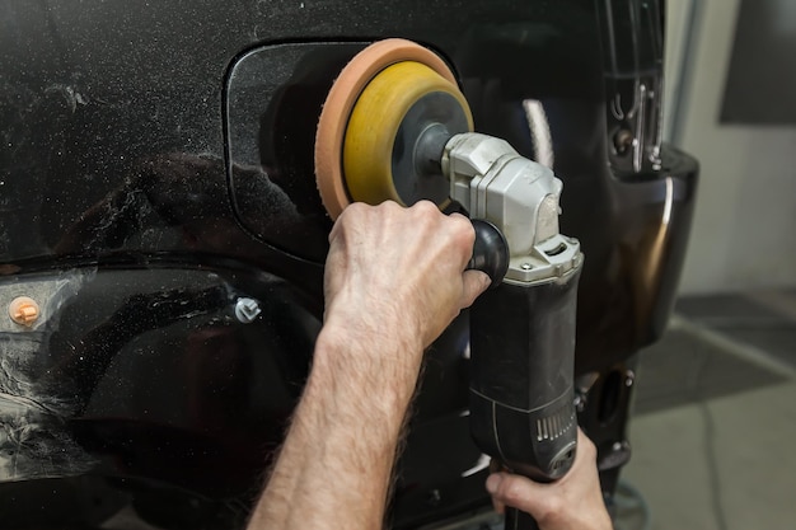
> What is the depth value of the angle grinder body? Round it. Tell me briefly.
Roughly 0.82 meters.
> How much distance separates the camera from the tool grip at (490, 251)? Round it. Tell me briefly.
About 0.80 meters.
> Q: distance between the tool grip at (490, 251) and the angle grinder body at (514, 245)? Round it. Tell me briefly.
Roughly 0.03 meters.
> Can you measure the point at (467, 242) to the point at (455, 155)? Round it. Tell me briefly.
Around 0.07 meters.
